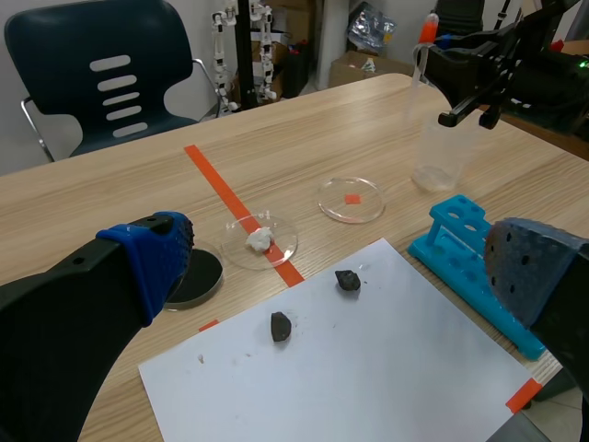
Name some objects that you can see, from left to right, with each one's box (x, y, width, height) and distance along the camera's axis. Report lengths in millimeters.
1. dark blue chair: [5, 0, 215, 161]; 985 mm
2. white paper sheet: [140, 239, 390, 203]; 346 mm
3. black round dish: [164, 249, 59, 61]; 392 mm
4. clear glass dish: [222, 210, 75, 60]; 439 mm
5. cardboard box: [231, 70, 52, 34]; 2144 mm
6. white cotton ball: [246, 227, 27, 25]; 425 mm
7. cardboard box: [251, 41, 37, 23]; 2128 mm
8. dark rock: [271, 312, 21, 31]; 345 mm
9. cardboard box: [272, 6, 43, 38]; 2225 mm
10. clear glass dish: [318, 177, 67, 47]; 501 mm
11. cardboard box: [329, 52, 84, 35]; 2134 mm
12. dark rock: [335, 270, 26, 21]; 383 mm
13. silver plastic bag: [348, 2, 49, 50]; 2221 mm
14. blue test tube rack: [409, 195, 136, 165]; 416 mm
15. clear plastic beaker: [412, 111, 68, 80]; 486 mm

